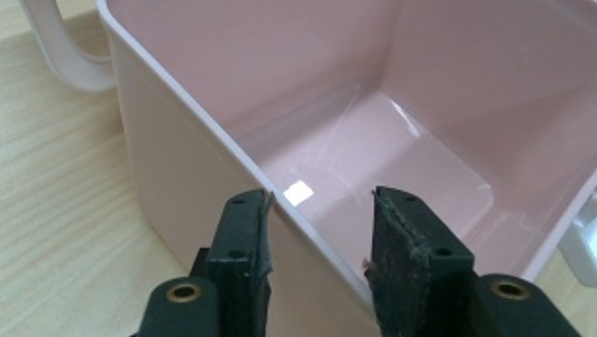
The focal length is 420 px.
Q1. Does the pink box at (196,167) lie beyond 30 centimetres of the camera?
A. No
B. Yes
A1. A

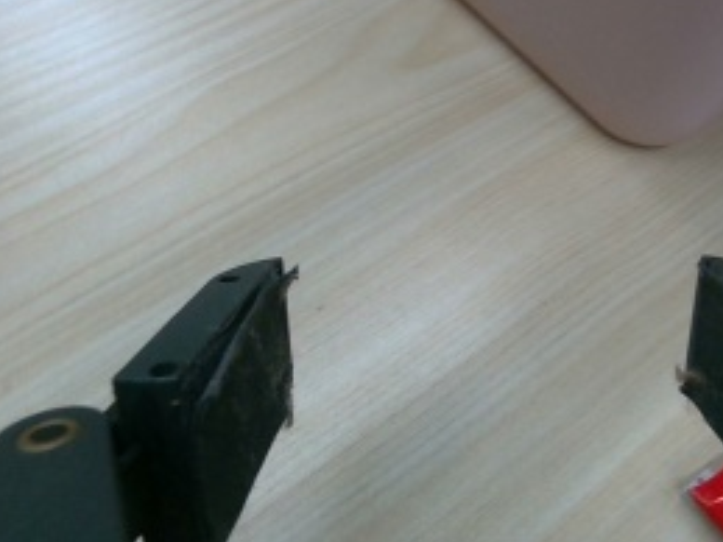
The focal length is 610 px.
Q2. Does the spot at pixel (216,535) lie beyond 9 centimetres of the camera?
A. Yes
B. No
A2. B

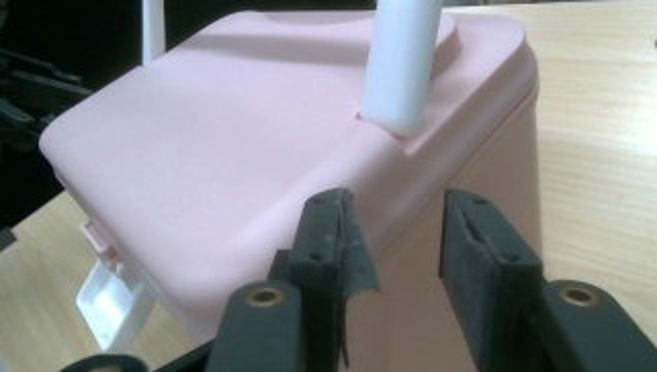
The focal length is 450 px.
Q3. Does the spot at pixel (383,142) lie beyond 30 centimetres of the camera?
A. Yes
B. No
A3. B

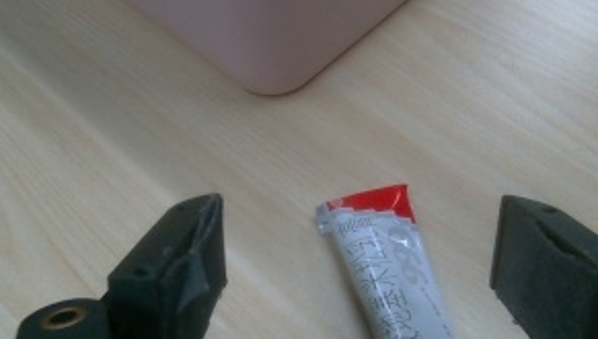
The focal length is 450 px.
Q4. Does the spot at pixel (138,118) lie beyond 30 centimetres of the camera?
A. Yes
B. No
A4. B

